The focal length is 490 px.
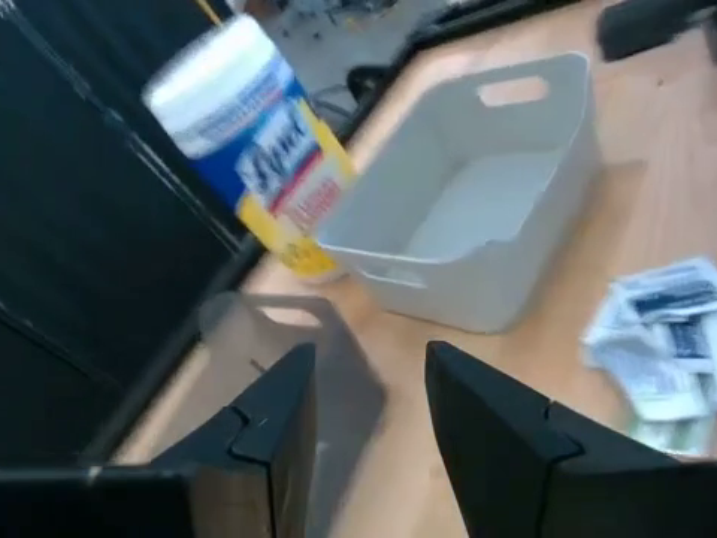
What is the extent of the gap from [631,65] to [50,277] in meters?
1.862

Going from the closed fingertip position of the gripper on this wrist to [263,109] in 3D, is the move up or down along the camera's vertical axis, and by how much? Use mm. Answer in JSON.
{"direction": "up", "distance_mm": 134}

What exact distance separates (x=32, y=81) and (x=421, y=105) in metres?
1.872

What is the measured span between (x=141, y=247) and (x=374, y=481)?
6.398ft

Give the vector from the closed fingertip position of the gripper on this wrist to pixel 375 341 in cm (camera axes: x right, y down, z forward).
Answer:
(1.1, 3.5, 25.9)

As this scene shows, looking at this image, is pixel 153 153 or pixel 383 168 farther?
pixel 153 153

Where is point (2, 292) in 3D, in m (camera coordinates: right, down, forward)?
(-1.220, 0.079, 1.554)

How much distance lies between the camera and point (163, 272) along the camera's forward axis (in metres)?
2.059

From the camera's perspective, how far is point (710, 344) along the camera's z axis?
242 millimetres

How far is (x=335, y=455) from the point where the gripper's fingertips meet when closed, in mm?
196

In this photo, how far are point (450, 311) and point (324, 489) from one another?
0.436 ft

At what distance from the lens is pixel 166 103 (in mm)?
336

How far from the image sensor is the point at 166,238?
2094 millimetres

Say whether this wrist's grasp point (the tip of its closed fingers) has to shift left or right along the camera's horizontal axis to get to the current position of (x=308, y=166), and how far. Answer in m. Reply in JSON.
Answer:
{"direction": "left", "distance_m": 0.041}

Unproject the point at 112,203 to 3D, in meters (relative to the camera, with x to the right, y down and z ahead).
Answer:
(-1.007, -0.267, 1.906)

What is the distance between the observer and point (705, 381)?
0.775ft

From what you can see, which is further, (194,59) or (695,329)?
(194,59)

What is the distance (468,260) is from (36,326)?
183.0 centimetres

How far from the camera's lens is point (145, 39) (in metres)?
2.072

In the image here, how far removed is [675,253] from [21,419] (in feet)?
6.290

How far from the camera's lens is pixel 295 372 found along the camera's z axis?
0.088 m

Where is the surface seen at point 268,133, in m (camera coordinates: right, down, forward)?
(-0.067, -0.099, 0.350)

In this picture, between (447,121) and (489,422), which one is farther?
(447,121)

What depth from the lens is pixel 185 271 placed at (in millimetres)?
2154

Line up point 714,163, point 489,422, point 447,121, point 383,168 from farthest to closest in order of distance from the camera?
point 447,121 → point 383,168 → point 714,163 → point 489,422

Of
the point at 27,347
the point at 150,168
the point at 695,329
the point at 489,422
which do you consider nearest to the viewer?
the point at 489,422

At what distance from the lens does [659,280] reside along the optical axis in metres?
0.281
